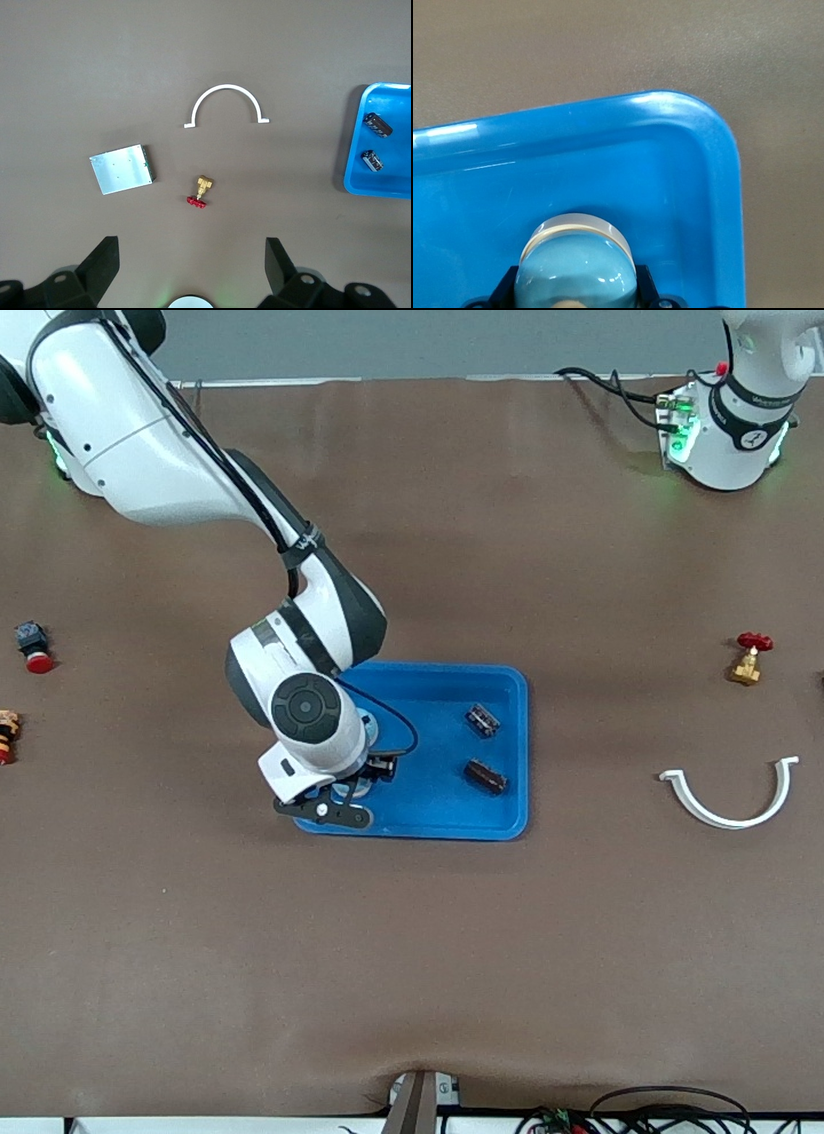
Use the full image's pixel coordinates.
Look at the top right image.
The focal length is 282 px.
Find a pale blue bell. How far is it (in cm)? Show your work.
Pixel: (577, 279)
Opposite edges: (515, 280), (636, 280)
Size in pixels = 636 − 515 = 121 px
Real size ≈ 5.4 cm
Depth = focal length × real size ÷ size in pixels = 282 × 5.4 ÷ 121 = 12.6 cm
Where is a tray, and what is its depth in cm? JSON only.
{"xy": [682, 189], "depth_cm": 14.8}
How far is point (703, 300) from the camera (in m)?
0.151
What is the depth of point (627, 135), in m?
0.138
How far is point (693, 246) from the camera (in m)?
0.151
